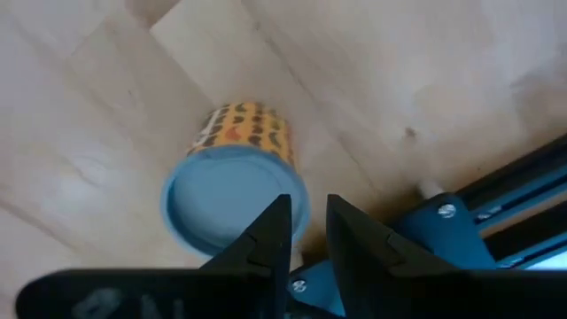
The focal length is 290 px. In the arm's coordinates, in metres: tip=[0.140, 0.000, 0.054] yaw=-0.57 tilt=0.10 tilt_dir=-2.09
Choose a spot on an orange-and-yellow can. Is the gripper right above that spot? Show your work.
Orange-and-yellow can: at (236, 191)
Where the gripper would land: (299, 134)
Error right in the image ≈ -0.030 m
Error up in the image ≈ -0.003 m
Image right, in the arm's axes = (cos(yaw), sin(yaw)) = (cos(-0.57), sin(-0.57)) = (0.842, -0.540)
Image up, in the arm's axes = (-sin(yaw), cos(yaw)) = (0.540, 0.842)
Move = error right * image right + error up * image up = -0.030 * (0.842, -0.540) + (-0.003) * (0.540, 0.842) = (-0.027, 0.014) m
New position = tip + move = (0.140, 0.000) + (-0.027, 0.014) = (0.113, 0.014) m
Length of the move = sqrt((-0.027)^2 + 0.014^2) = 0.030 m
Lined up (within 0.02 m)? 0.030 >= 0.02, so no
